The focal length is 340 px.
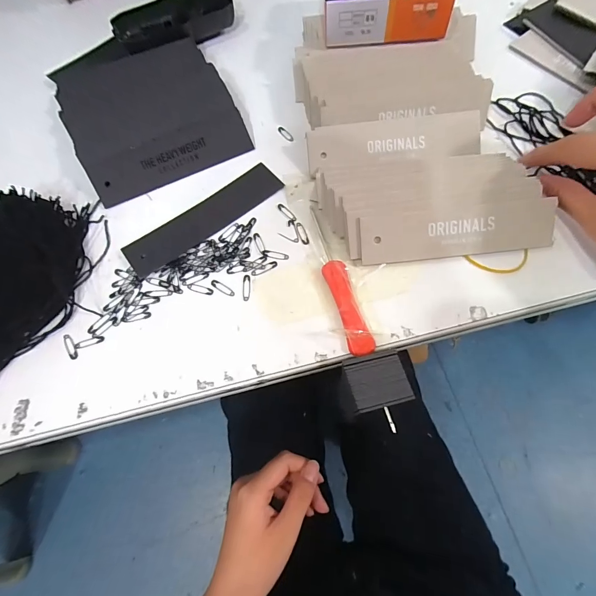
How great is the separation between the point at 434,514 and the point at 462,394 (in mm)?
544

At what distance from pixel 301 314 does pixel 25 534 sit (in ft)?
3.350

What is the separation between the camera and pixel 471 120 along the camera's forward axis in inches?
9.93

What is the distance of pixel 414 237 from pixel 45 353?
0.249 m

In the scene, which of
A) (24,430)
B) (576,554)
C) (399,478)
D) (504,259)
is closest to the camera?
(24,430)

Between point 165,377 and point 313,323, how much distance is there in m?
0.097

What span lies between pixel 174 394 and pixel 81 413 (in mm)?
55

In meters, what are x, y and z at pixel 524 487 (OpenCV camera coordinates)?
(0.549, 0.459, 0.811)

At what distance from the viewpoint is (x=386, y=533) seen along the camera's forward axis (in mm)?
425

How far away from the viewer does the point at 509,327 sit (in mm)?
963

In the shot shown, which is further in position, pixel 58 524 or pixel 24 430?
pixel 58 524

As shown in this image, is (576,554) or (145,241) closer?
(145,241)

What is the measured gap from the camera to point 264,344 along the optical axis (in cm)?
21.0

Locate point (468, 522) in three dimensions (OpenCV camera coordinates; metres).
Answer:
(0.227, 0.297, 0.444)

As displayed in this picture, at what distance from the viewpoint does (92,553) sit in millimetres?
835

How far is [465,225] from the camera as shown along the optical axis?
21.9 cm

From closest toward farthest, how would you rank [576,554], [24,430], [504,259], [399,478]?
[24,430]
[504,259]
[399,478]
[576,554]

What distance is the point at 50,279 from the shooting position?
0.725 feet

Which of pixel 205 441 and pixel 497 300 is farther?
pixel 205 441

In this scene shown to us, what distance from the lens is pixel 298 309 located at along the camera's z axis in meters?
0.218

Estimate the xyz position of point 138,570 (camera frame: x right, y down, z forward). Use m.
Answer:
(-0.383, 0.655, 0.806)

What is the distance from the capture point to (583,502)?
783 millimetres
